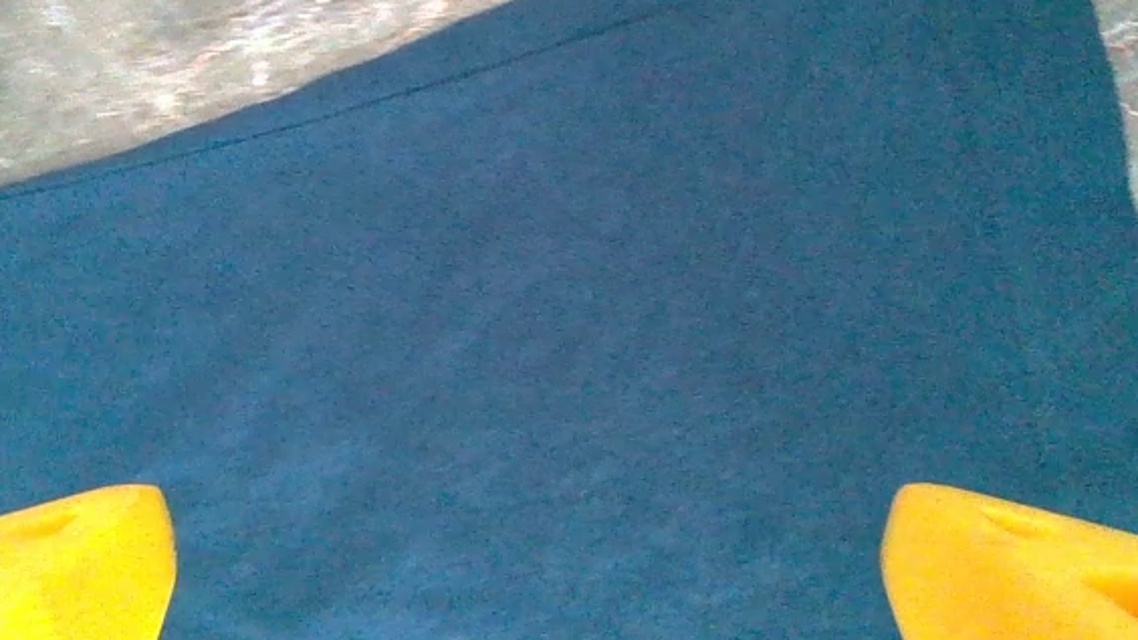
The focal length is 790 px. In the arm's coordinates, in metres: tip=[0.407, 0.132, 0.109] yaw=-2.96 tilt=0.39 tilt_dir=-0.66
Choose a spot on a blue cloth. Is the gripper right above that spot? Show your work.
Blue cloth: at (531, 352)
Where the gripper would land: (631, 318)
Offset right in the image ≈ -0.023 m
Offset up in the image ≈ -0.010 m
Image right, in the arm's axes = (cos(yaw), sin(yaw)) = (cos(-2.96), sin(-2.96)) = (-0.984, -0.181)
Image up, in the arm's axes = (-sin(yaw), cos(yaw)) = (0.181, -0.984)
Move = offset right × image right + offset up × image up = -0.023 × (-0.984, -0.181) + (-0.010) × (0.181, -0.984) = (0.021, 0.014) m
Target = tip + move = (0.407, 0.132) + (0.021, 0.014) = (0.428, 0.146) m
Distance to move = √(0.021² + 0.014²) = 0.025 m
Lined up (within 0.02 m)? 0.025 ≥ 0.02, so no
